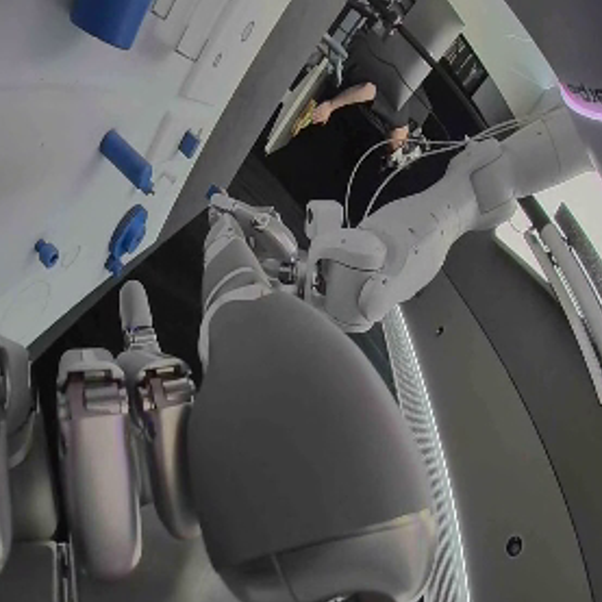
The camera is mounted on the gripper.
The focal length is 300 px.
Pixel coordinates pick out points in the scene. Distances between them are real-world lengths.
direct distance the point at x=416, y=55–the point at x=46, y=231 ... 1.7 metres
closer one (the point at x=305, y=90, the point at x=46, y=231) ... The point at x=46, y=231
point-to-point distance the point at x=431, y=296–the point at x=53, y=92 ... 2.6 metres
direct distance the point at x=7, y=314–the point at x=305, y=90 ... 1.8 metres
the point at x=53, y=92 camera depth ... 0.1 metres
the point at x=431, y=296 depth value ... 2.4 metres
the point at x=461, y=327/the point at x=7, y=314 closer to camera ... The point at x=7, y=314
